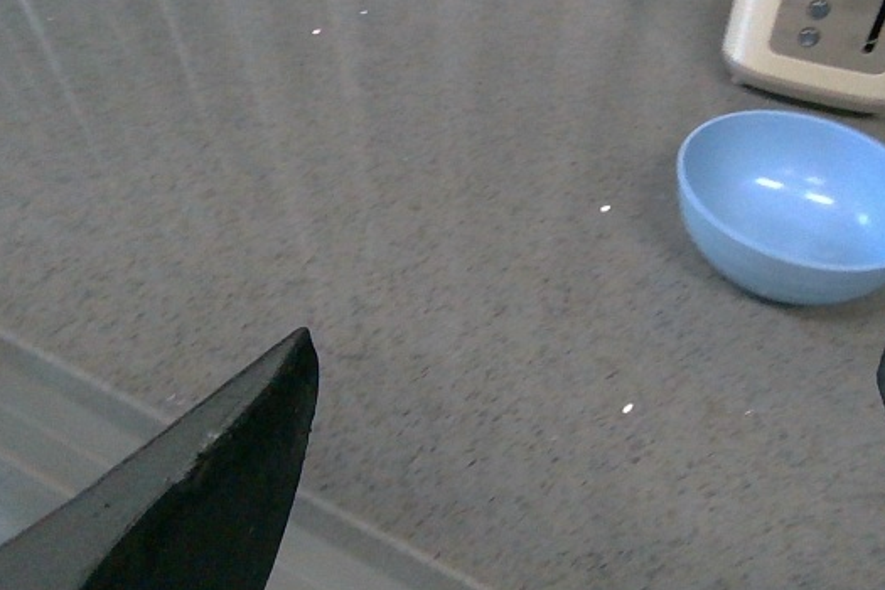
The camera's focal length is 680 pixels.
range to the blue bowl at (x=804, y=209) from gripper tips: 0.346 m
